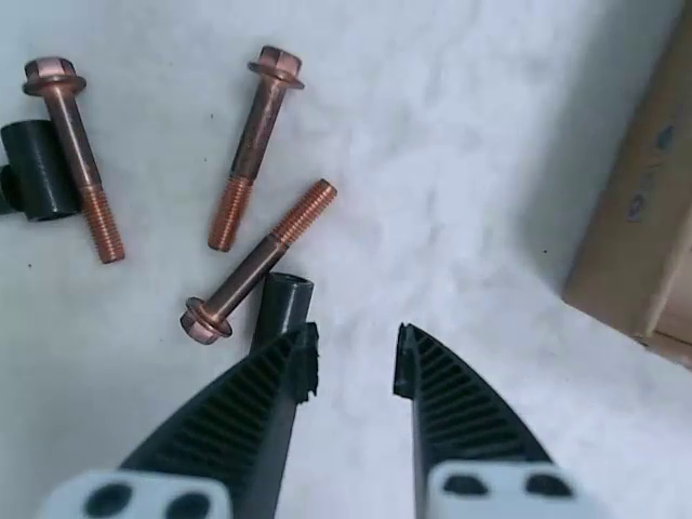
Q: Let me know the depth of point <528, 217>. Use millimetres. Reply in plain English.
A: Point <528, 217> is at a depth of 181mm.
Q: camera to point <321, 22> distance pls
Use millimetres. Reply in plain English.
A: Point <321, 22> sits 175mm from the camera.
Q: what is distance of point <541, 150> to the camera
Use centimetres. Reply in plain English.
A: The camera is separated from point <541, 150> by 17.7cm.
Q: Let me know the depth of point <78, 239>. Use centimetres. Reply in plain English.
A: From the viewpoint of this photo, point <78, 239> is 19.1cm away.
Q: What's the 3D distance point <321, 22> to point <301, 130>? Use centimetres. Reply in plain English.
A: The Euclidean distance from point <321, 22> to point <301, 130> measures 3.8cm.
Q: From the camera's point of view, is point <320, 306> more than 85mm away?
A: Yes
